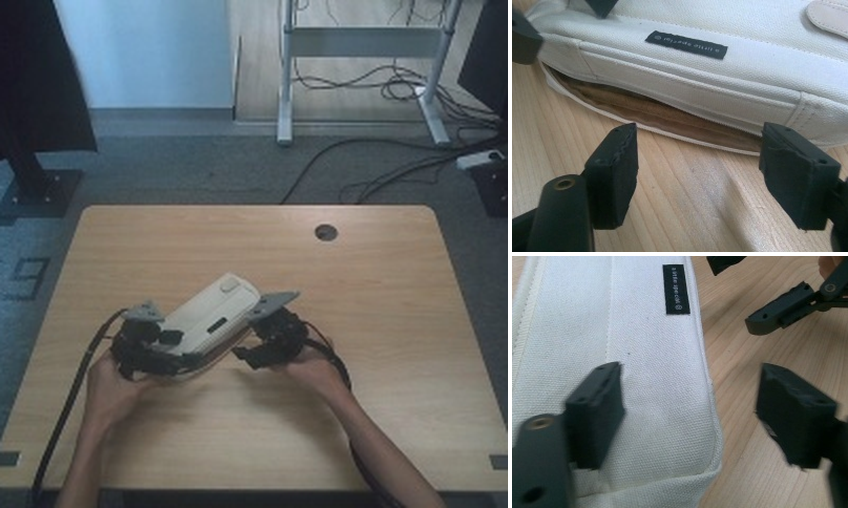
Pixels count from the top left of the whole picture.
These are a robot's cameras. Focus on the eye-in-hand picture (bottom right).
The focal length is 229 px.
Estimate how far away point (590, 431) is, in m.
0.069
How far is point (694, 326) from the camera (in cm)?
10.5
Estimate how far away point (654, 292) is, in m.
0.118
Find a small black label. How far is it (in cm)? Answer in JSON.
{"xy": [676, 289], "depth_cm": 11.8}
